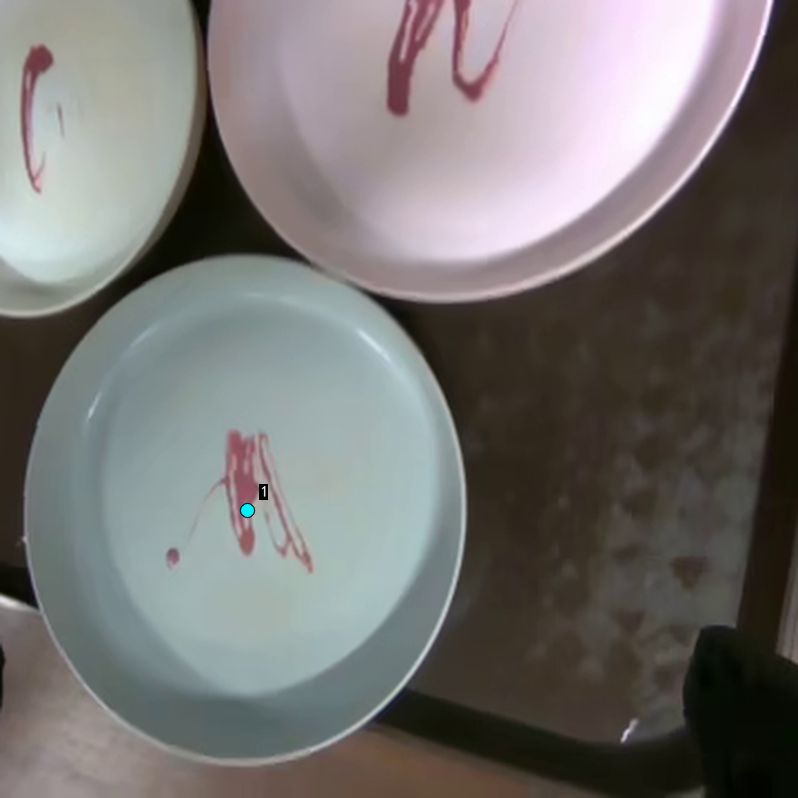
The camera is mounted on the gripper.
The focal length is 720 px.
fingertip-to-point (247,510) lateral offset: 37 millimeters left
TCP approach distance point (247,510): 167 millimeters
